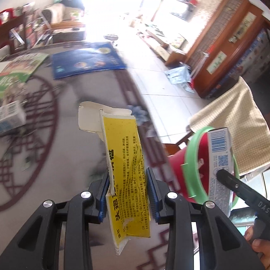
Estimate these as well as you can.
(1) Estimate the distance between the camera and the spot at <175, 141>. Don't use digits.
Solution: One thousand three hundred forty-two millimetres.
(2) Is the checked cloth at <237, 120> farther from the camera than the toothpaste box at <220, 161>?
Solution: Yes.
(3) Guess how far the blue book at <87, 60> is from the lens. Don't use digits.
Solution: Three hundred seventy-three millimetres.
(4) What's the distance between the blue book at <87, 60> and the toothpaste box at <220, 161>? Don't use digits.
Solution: Four hundred seventy-three millimetres.
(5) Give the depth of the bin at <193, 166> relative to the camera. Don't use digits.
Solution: Two hundred forty-six millimetres.
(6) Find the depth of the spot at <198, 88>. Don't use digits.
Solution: Two thousand thirty-eight millimetres.
